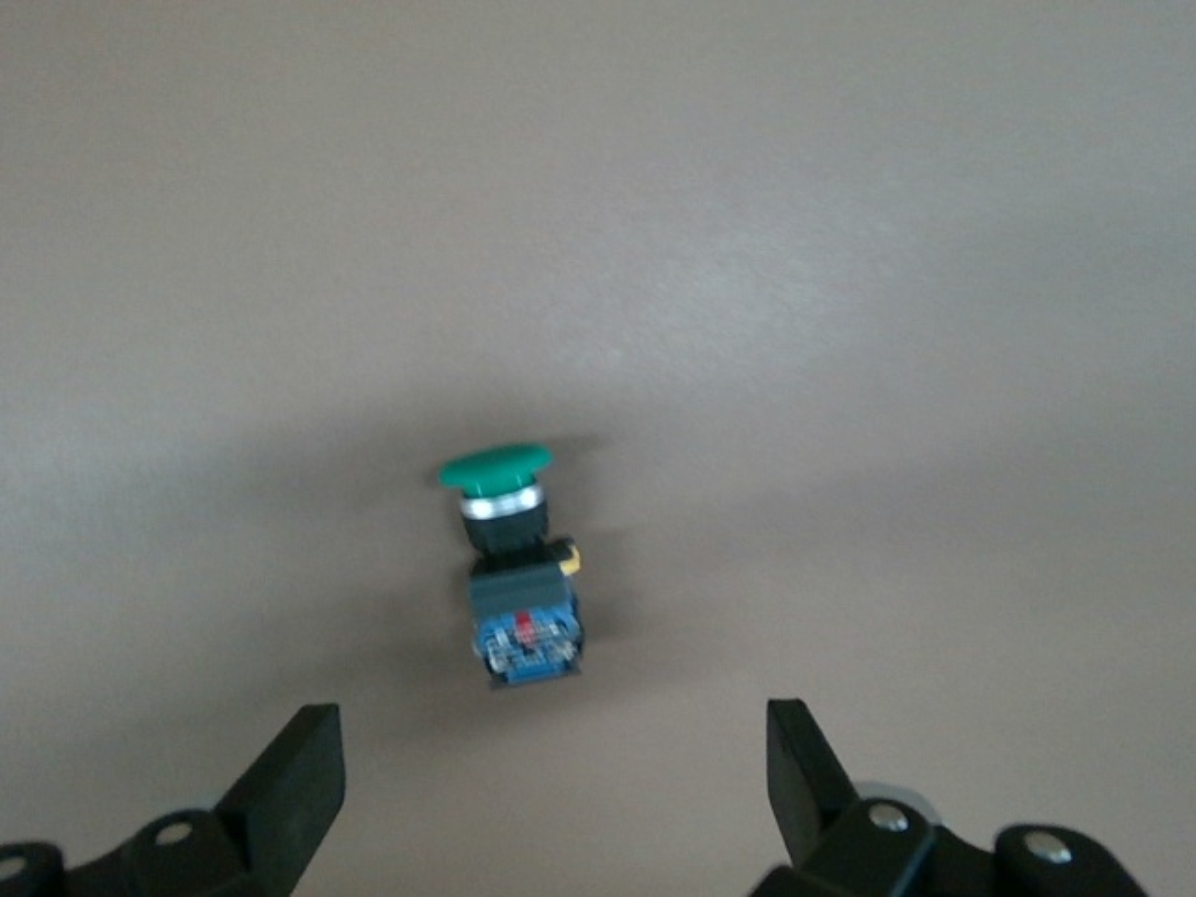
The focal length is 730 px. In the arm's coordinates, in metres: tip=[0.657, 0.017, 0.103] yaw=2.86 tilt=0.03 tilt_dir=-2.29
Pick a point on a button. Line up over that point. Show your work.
Button: pixel (509, 559)
Spot straight below the gripper: (565, 606)
Offset right in the picture ≈ -0.019 m
Offset up in the picture ≈ 0.015 m
Picture right, in the arm's axes = (cos(yaw), sin(yaw)) = (cos(2.86), sin(2.86)) = (-0.961, 0.278)
Picture up, in the arm's axes = (-sin(yaw), cos(yaw)) = (-0.278, -0.961)
Move = offset right × picture right + offset up × picture up = -0.019 × (-0.961, 0.278) + 0.015 × (-0.278, -0.961) = (0.014, -0.020) m
Goal = tip + move = (0.657, 0.017) + (0.014, -0.020) = (0.671, -0.003) m
Length of the move = √(0.014² + (-0.020)²) = 0.024 m
Lined up before the move (within 0.02 m)? 0.024 ≥ 0.02, so no
